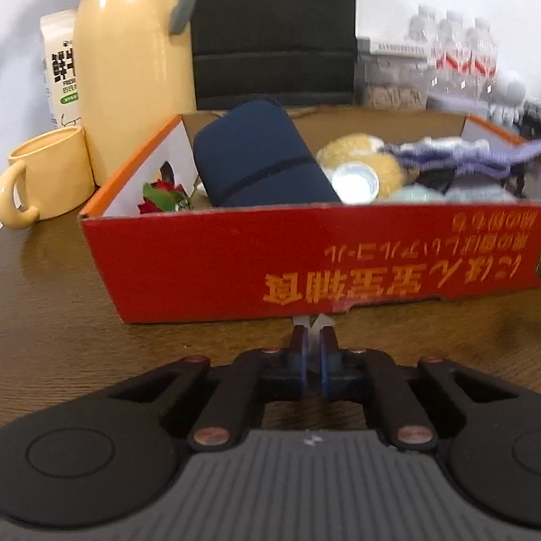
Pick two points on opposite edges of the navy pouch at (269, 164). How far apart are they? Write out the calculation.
Real size ≈ 6.9 cm
Opposite edges: (210, 201), (305, 143)
Size in pixels = √((305 - 210)² + (201 - 143)²) = 111 px
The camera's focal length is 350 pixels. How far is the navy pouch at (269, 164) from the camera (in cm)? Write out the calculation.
Distance = focal length × real size / size in pixels = 350 × 6.9 / 111 = 21.8 cm
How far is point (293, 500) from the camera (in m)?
0.04
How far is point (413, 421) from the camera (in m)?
0.06
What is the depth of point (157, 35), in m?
0.27
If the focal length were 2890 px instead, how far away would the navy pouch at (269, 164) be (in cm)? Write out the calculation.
Distance = focal length × real size / size in pixels = 2890 × 6.9 / 111 = 179.6 cm
